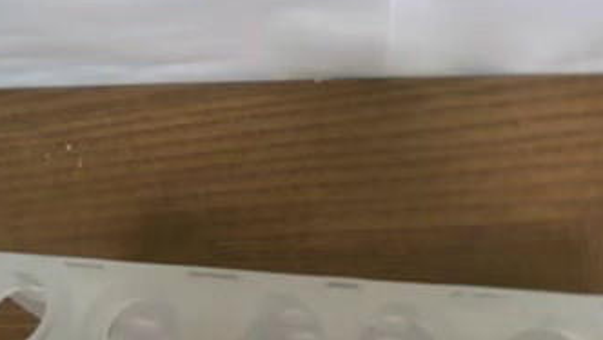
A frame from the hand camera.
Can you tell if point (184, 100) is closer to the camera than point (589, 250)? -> No
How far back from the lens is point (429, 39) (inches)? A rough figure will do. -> 10 inches
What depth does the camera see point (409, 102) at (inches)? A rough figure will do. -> 11 inches
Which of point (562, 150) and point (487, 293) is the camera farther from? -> Point (562, 150)
